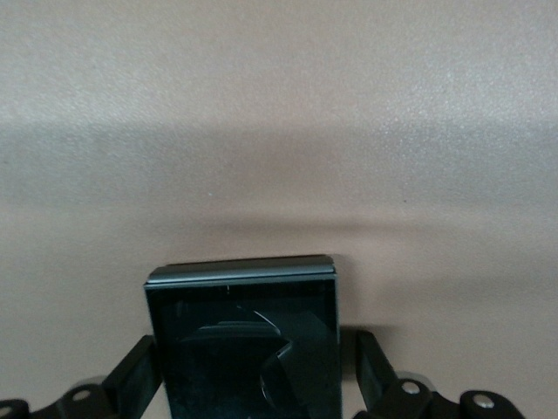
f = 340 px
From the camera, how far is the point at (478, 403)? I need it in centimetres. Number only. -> 9.5
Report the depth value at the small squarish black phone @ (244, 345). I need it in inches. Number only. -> 5.0
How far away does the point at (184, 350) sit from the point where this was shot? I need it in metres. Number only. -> 0.128
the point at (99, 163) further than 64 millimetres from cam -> yes
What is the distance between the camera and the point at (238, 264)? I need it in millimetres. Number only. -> 130
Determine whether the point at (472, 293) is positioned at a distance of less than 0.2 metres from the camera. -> yes
